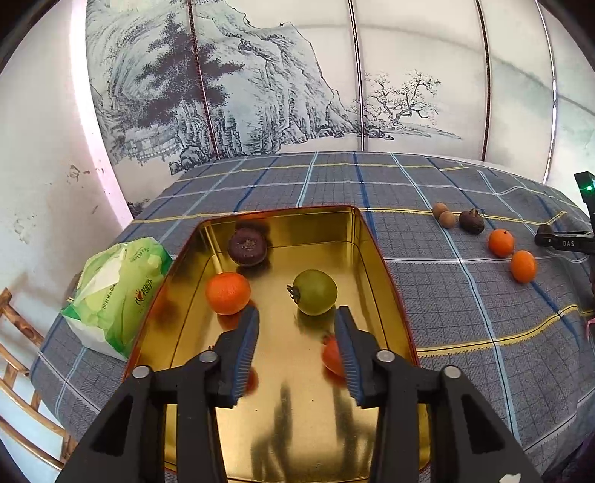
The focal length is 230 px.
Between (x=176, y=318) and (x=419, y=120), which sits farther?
(x=419, y=120)

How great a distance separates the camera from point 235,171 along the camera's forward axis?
54.9 cm

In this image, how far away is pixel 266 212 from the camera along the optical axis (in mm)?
241

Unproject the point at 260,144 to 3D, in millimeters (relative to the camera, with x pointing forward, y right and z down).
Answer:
(712, -122, -319)

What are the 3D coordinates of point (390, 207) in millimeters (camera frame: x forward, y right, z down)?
(322, 137, -51)

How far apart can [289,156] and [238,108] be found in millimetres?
262

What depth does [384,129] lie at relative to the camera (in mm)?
666

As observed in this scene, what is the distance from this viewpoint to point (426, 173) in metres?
0.431

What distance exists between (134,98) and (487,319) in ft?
3.377

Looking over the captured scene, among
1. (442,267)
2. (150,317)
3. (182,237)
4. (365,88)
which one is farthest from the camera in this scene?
(365,88)

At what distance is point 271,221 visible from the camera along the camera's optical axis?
24.7cm

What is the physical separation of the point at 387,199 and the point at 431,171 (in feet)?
0.682

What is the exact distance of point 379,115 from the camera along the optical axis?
64.1 cm

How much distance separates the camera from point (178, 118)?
0.629m

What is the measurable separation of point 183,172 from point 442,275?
33.04 inches

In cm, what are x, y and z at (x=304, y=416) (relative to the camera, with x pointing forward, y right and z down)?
(12.0, 0.4, 11.3)

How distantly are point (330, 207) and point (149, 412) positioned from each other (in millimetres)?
225

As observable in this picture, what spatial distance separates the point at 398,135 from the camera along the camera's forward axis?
0.666 metres

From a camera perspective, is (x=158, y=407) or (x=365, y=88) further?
(x=365, y=88)

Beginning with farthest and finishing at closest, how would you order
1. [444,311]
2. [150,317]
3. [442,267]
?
[442,267]
[444,311]
[150,317]

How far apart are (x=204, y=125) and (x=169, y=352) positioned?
28.47 inches

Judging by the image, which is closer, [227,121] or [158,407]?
[158,407]

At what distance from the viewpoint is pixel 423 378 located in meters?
0.062
